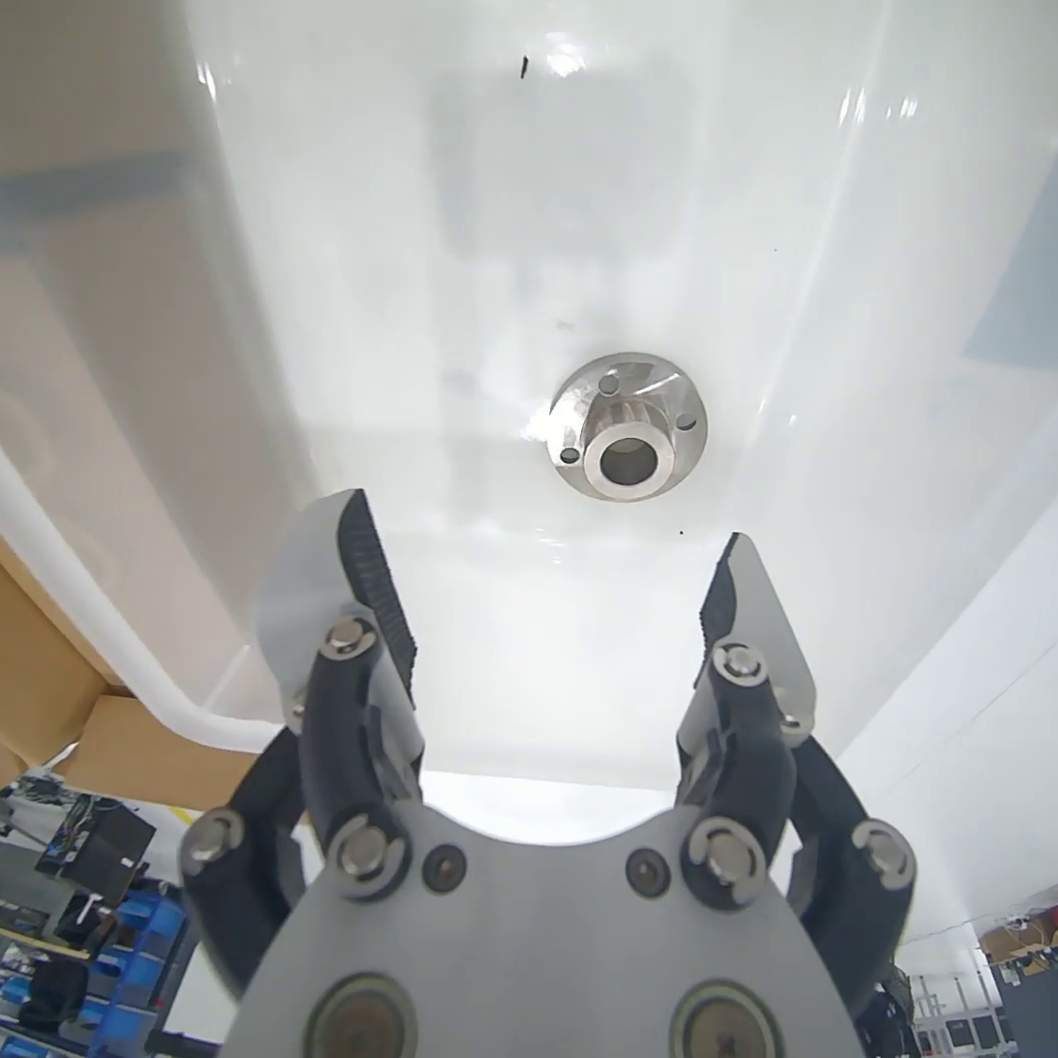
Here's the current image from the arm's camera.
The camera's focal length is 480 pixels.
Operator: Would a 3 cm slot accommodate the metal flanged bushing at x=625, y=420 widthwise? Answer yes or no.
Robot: no
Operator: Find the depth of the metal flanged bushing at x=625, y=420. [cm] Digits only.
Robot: 14.8
